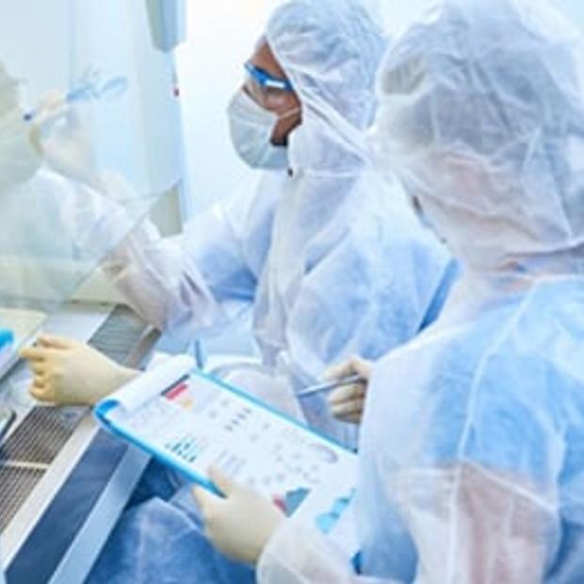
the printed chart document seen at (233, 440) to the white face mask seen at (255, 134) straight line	1.5 feet
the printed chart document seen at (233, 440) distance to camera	5.7 feet
